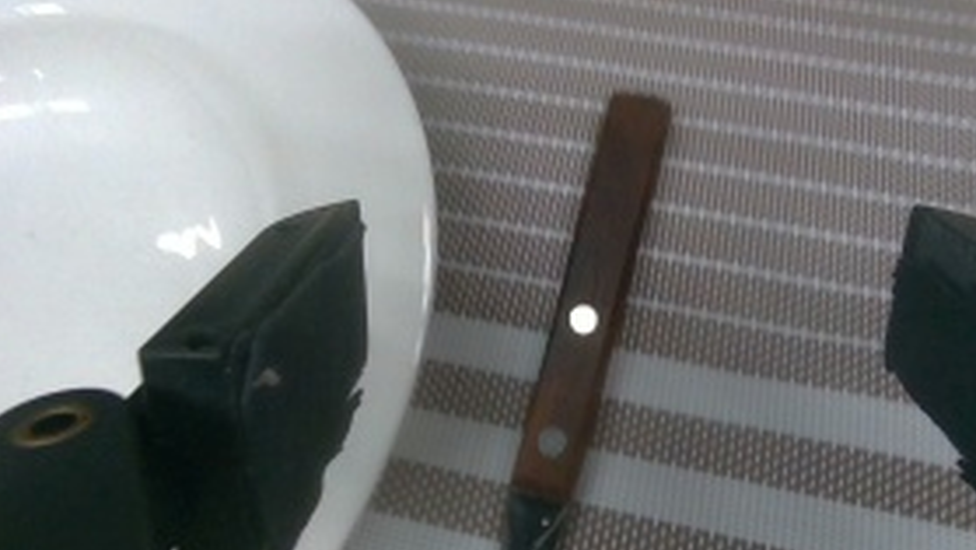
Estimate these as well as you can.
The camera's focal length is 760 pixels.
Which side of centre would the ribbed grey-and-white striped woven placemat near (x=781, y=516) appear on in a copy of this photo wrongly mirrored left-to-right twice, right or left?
Right.

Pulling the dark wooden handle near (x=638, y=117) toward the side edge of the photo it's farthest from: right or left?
Left.

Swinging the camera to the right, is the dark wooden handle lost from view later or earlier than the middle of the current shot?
Later.

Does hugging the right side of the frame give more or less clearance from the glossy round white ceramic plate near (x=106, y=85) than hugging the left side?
More.

